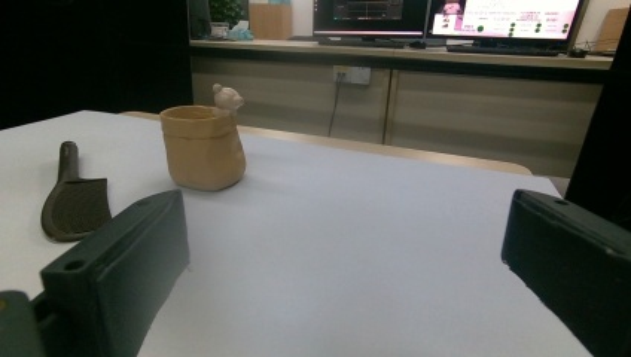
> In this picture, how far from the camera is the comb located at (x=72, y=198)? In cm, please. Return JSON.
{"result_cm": 30.9}
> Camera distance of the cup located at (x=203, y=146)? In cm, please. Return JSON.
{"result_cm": 32.5}
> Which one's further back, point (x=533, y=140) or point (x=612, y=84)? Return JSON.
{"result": "point (x=533, y=140)"}
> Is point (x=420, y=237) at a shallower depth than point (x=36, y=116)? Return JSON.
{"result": true}
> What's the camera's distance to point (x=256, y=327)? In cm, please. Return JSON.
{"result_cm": 19.3}
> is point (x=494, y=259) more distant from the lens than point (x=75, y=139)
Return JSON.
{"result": false}
